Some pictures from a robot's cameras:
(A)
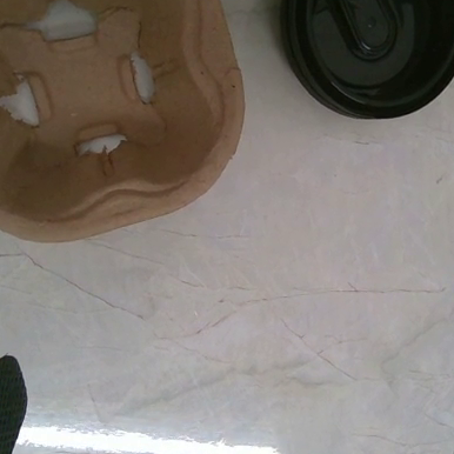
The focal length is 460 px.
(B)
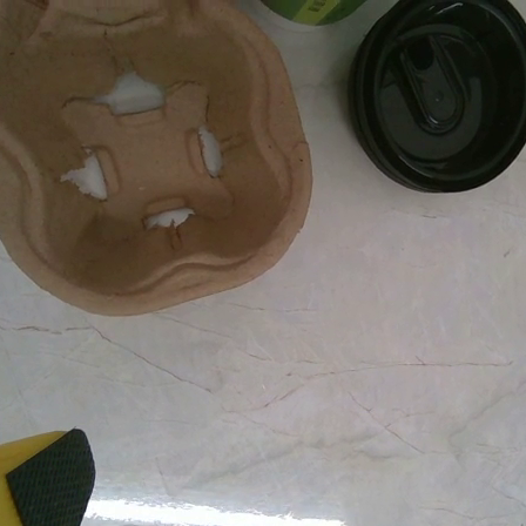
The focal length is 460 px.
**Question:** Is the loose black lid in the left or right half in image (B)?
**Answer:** right

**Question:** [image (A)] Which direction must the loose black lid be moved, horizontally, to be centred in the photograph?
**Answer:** left

